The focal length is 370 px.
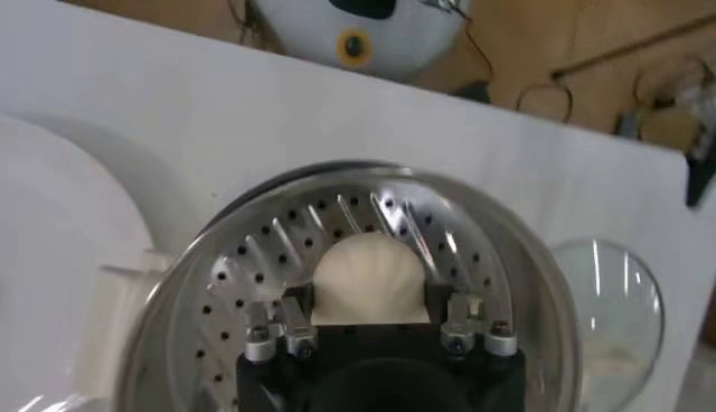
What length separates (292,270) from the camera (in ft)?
0.870

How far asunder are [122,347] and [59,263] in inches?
9.61

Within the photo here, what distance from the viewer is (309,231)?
10.39 inches

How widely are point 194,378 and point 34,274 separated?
10.25 inches

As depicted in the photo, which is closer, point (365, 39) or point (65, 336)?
point (65, 336)

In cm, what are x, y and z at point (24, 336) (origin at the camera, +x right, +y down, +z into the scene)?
(-35.6, 13.2, 38.8)

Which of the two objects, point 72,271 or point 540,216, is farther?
point 540,216

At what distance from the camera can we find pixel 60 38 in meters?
0.362

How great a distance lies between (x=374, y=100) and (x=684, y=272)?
0.498 m

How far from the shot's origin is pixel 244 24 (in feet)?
3.195

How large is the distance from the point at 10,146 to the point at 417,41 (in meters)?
0.811

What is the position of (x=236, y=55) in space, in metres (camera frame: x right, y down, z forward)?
(-0.135, -0.166, 0.396)

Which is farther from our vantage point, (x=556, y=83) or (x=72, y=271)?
(x=556, y=83)

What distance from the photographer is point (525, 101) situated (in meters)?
1.203

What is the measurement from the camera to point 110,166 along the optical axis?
0.387 meters

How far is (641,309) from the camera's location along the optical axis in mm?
513

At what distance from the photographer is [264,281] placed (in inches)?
10.35

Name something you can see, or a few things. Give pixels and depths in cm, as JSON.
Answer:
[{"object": "tray", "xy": [241, 280], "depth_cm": 25.9}]
